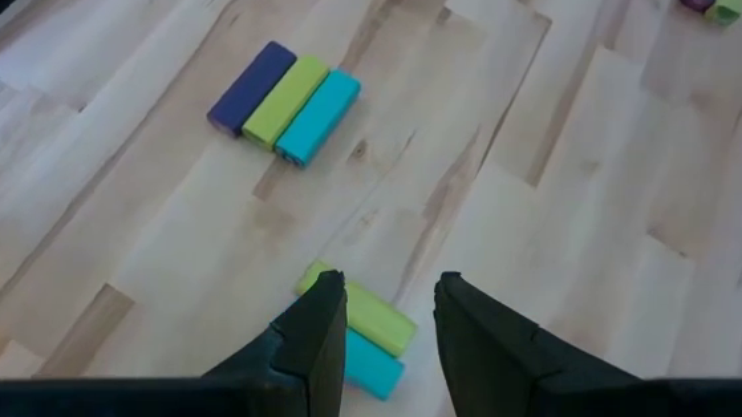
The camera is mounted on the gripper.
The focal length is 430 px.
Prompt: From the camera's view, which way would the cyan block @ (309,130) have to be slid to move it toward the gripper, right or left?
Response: right

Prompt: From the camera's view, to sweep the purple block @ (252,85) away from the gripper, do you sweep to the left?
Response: yes

